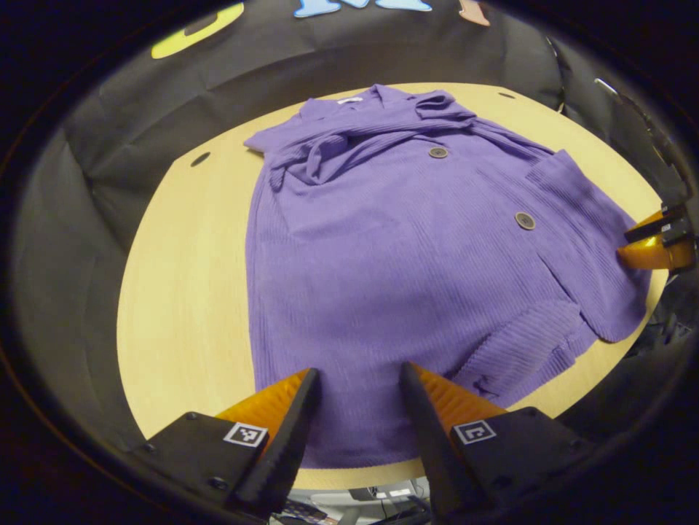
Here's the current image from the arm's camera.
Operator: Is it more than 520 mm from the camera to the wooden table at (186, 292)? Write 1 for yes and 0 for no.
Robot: 0
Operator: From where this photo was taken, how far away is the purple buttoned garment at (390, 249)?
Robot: approximately 182 mm
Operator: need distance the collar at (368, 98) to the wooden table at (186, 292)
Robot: approximately 553 mm
